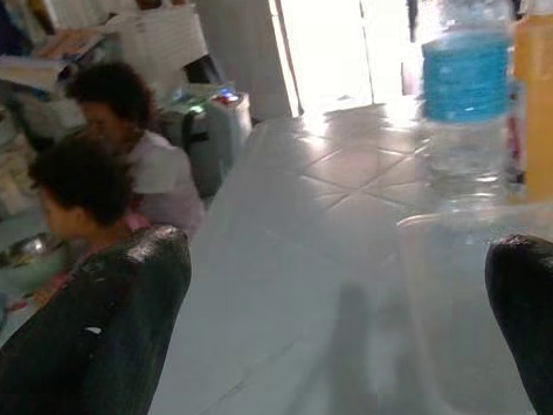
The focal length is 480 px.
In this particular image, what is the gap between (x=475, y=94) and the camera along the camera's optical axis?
32.2 centimetres

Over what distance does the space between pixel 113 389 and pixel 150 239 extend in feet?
0.101

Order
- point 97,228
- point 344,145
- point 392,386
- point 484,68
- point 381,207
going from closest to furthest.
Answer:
point 392,386 < point 484,68 < point 381,207 < point 344,145 < point 97,228

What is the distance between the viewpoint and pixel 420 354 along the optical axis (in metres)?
0.264

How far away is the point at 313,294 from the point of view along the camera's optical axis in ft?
1.131

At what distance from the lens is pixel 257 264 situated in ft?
1.314

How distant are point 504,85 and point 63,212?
0.860 metres

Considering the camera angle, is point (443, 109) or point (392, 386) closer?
point (392, 386)

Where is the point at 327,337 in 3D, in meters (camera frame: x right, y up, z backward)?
(0.033, -0.082, -0.297)

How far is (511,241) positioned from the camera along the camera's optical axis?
90 millimetres

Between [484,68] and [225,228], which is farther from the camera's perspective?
[225,228]

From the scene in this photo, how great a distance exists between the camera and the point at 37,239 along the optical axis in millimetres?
1104

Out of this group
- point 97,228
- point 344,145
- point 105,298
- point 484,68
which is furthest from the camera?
point 97,228

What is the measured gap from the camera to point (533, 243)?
85 millimetres

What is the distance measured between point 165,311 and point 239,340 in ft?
0.764

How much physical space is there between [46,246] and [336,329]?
93.2 centimetres

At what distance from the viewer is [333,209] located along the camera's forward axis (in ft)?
1.538

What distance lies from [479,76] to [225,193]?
1.089ft

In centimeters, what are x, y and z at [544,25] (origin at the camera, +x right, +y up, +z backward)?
(18.0, 12.3, -31.0)

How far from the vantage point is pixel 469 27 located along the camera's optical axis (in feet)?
1.018

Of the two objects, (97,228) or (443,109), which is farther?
(97,228)

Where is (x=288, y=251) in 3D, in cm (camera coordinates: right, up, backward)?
(1.0, -3.8, -41.1)

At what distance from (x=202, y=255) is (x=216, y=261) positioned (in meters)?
0.021
